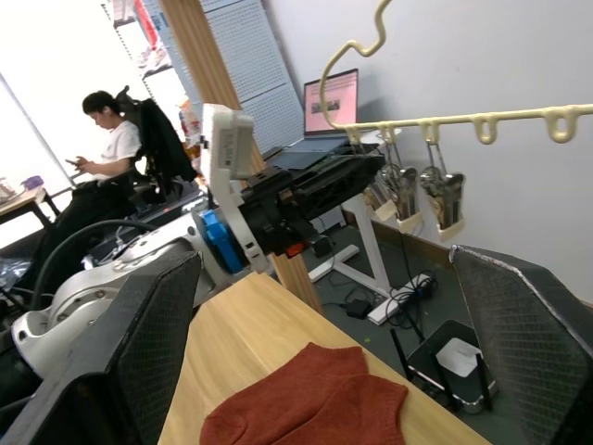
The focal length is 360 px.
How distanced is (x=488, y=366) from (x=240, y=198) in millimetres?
186

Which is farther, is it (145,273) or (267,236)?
(267,236)

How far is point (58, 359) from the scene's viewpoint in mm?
213

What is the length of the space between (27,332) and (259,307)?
35.6 centimetres

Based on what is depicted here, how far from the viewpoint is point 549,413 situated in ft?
0.22

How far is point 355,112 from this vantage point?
122.1 cm

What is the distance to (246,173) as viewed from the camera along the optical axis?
0.23 m

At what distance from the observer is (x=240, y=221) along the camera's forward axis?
0.23m

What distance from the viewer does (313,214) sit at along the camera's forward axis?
251mm

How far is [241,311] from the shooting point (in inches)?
21.93

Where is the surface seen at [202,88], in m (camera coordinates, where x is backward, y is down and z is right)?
(-0.447, -0.162, -0.118)

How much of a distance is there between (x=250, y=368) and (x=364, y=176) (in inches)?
11.98

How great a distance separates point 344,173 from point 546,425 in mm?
197

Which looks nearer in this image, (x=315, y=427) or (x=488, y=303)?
(x=488, y=303)

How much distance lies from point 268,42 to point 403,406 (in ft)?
5.24

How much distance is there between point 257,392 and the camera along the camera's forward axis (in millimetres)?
403

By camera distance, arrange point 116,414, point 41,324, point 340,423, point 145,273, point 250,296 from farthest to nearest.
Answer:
point 250,296
point 340,423
point 41,324
point 145,273
point 116,414

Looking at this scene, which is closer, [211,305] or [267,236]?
[267,236]

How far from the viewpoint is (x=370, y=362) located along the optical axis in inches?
15.42

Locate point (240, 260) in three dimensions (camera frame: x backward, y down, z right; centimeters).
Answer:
(-24.5, 2.8, -3.8)

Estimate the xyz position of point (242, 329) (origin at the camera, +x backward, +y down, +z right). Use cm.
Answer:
(-51.7, 15.7, -7.9)

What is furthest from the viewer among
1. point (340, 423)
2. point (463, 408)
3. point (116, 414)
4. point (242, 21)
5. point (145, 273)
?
point (242, 21)

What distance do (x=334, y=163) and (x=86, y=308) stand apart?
7.47 inches
